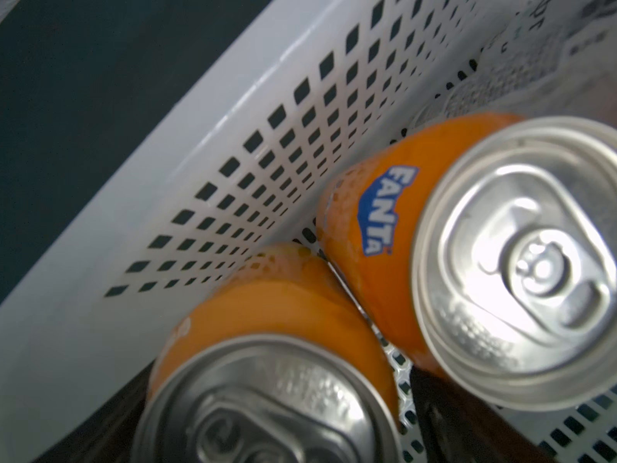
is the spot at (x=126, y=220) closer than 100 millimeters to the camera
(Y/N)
Y
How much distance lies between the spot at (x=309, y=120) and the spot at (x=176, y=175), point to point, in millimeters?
50 millimeters
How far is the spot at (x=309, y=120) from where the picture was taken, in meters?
0.094 meters
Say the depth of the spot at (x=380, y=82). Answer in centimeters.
11.2 centimeters
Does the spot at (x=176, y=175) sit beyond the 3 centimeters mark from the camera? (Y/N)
Y
